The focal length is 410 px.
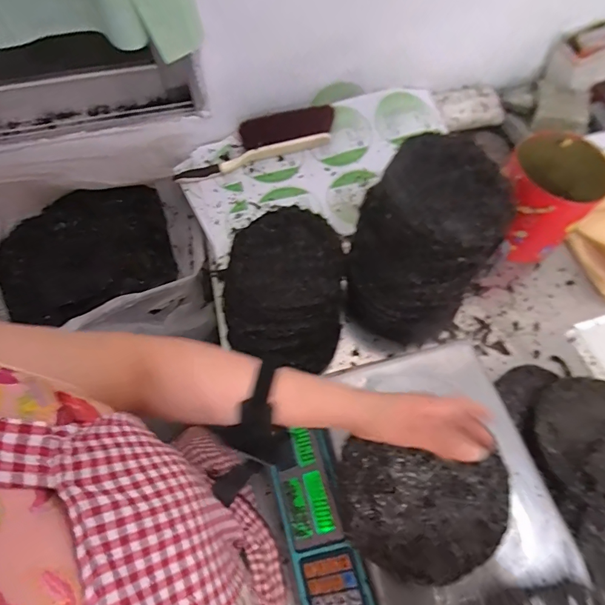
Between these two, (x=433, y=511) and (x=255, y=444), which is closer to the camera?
(x=255, y=444)

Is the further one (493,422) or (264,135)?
(264,135)

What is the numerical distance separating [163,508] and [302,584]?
1.239ft

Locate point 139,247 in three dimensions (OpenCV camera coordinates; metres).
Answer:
(-0.391, -0.131, 0.974)

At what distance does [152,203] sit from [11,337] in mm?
779

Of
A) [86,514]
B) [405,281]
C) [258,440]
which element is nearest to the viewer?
[86,514]

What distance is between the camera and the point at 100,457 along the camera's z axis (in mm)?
220

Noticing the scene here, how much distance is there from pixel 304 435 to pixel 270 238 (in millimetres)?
329

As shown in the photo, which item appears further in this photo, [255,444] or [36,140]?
[36,140]

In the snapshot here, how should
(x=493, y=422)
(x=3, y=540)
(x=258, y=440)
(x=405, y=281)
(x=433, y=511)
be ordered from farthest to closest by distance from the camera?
(x=405, y=281) > (x=493, y=422) > (x=433, y=511) > (x=258, y=440) > (x=3, y=540)

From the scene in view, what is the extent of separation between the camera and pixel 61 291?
91.8 centimetres

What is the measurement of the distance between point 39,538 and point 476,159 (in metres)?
0.679

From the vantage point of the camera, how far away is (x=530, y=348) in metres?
0.740

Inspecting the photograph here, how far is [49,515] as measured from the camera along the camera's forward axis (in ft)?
0.603

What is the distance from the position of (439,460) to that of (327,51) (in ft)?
2.539

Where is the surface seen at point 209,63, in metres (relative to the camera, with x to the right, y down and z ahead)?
(-0.177, -0.454, 0.776)

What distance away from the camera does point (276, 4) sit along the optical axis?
719 millimetres

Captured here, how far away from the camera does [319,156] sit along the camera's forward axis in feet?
2.941

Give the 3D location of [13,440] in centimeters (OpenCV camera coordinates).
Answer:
(-13.3, 6.4, 18.8)

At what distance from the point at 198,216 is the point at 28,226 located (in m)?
0.458

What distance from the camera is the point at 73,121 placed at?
2.833 ft

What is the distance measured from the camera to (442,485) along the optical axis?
18.70 inches

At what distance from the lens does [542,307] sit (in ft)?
2.524
